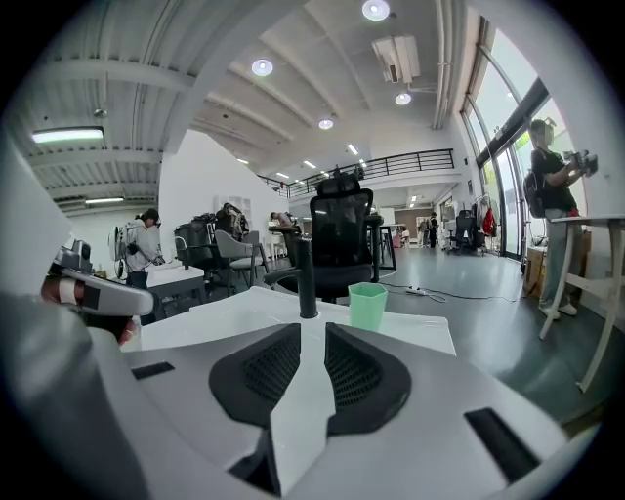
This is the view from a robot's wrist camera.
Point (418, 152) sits 393 cm from the camera.
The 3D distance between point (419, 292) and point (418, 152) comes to 529 cm.
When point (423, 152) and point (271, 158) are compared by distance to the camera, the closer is point (423, 152).
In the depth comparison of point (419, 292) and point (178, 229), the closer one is point (419, 292).
